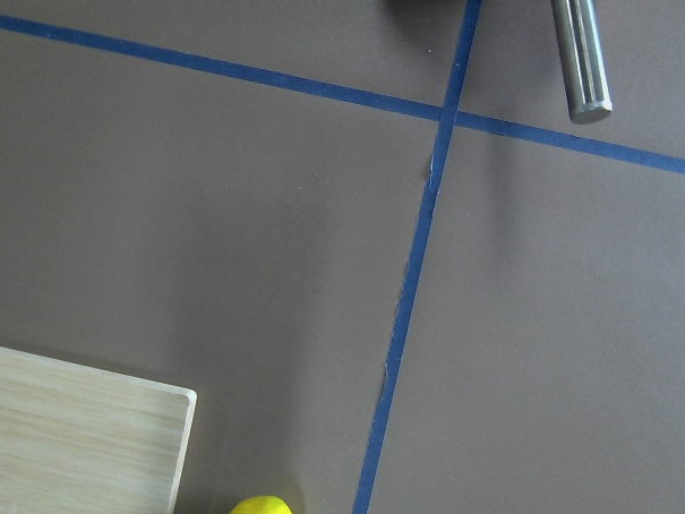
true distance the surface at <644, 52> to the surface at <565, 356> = 22 centimetres
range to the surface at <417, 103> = 37 centimetres
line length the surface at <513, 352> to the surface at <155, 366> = 25 centimetres
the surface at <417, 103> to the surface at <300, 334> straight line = 18 centimetres
